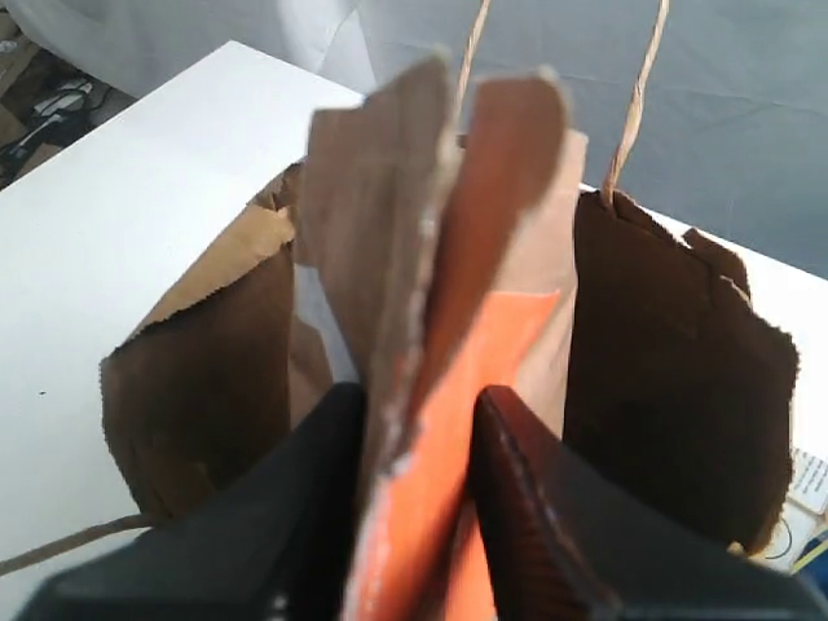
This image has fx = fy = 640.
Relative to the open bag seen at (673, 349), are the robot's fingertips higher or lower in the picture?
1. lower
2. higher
1
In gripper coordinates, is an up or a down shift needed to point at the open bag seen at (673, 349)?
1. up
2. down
2
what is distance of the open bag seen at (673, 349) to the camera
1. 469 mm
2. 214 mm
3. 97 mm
2
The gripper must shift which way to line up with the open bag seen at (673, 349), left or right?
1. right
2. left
1
